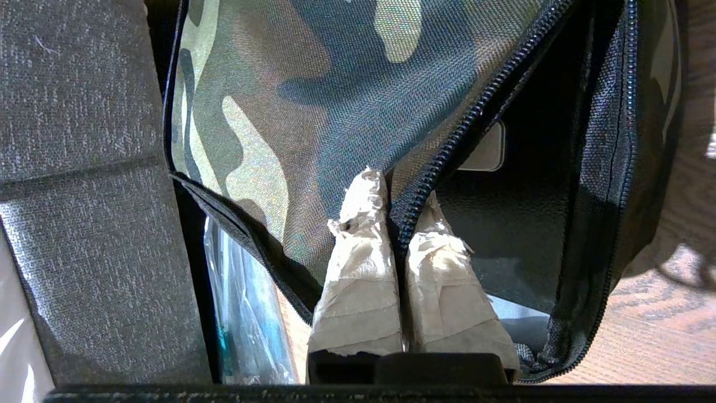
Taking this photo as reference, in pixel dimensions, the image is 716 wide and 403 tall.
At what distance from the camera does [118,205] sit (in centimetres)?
54.5

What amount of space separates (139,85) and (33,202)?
208 mm

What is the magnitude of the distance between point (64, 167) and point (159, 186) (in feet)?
0.430

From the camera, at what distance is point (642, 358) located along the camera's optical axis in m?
0.279

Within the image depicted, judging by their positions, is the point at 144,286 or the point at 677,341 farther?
the point at 144,286

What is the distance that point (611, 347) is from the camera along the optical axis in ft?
0.959

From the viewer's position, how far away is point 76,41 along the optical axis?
45.9 centimetres

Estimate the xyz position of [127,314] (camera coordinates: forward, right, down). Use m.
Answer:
(0.572, -0.369, 0.173)

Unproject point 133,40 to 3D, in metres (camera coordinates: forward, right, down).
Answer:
(0.503, -0.317, -0.233)

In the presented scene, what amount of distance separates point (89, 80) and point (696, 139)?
0.634 m

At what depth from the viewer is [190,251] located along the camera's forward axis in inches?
25.30

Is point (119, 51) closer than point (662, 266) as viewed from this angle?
No

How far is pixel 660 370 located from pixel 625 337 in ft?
0.099

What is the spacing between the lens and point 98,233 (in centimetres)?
53.0

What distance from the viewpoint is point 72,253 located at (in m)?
0.511

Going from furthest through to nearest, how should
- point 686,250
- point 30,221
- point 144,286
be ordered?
point 144,286 > point 30,221 > point 686,250

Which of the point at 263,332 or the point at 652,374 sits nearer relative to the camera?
the point at 652,374

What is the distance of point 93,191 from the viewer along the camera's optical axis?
0.519 m

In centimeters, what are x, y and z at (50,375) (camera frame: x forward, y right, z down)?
(51.0, -43.8, 24.0)

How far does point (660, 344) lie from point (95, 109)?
2.169 ft

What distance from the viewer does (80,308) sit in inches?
20.71

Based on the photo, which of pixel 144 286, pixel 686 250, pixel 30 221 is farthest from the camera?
pixel 144 286

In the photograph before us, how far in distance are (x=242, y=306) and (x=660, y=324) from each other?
0.582 metres
